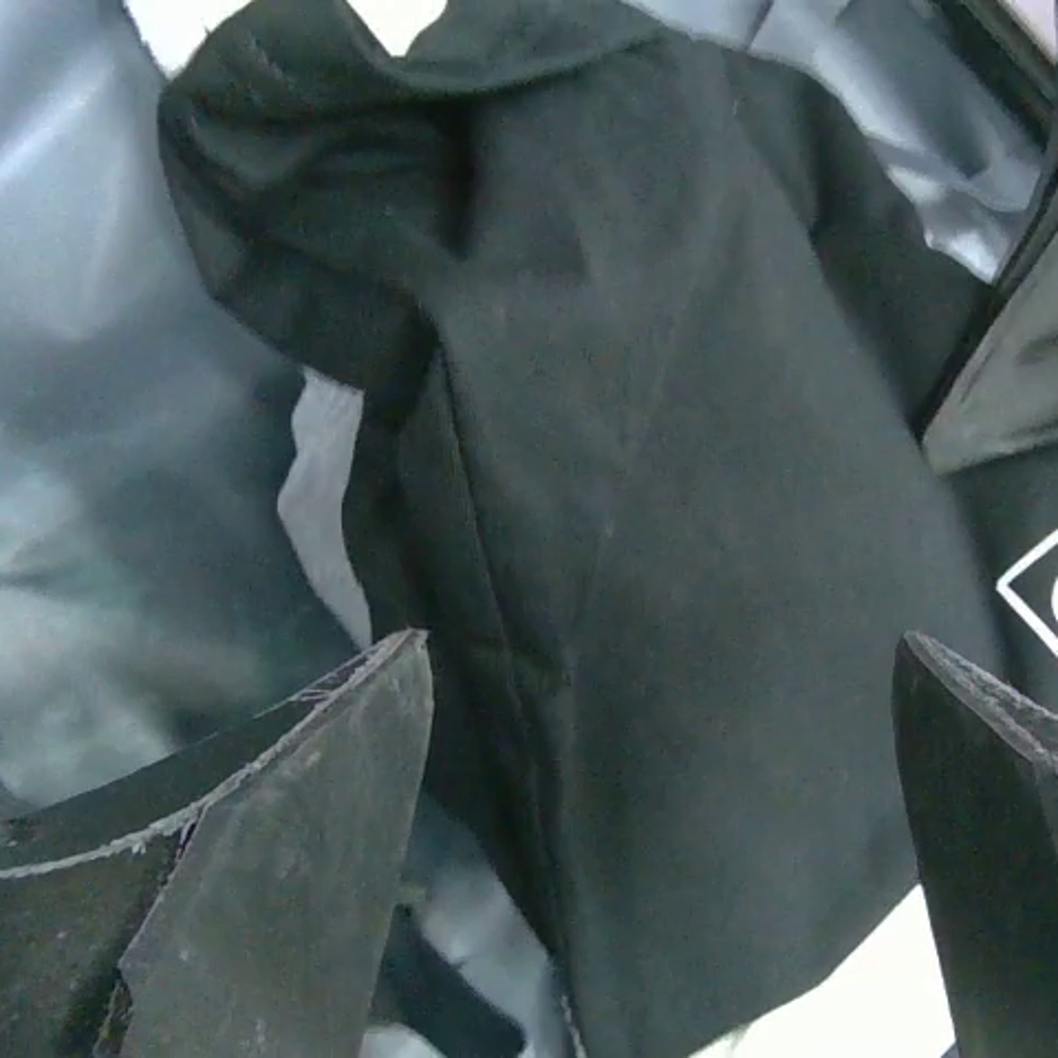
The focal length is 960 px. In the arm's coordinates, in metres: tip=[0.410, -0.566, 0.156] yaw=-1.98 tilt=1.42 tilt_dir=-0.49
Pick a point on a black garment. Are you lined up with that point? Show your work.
Black garment: at (664, 441)
Going straight down, the gripper lands at: (548, 725)
Offset right in the picture ≈ 0.012 m
Offset up in the picture ≈ 0.056 m
Picture right, in the arm's axes = (cos(yaw), sin(yaw)) = (cos(-1.98), sin(-1.98)) = (-0.398, -0.917)
Picture up, in the arm's axes = (-sin(yaw), cos(yaw)) = (0.917, -0.398)
Move = offset right × picture right + offset up × picture up = 0.012 × (-0.398, -0.917) + 0.056 × (0.917, -0.398) = (0.047, -0.033) m
Target = tip + move = (0.410, -0.566) + (0.047, -0.033) = (0.457, -0.599) m
Length of the move = √(0.047² + (-0.033)²) = 0.057 m
Lined up (within 0.02 m)? 0.057 ≥ 0.02, so no
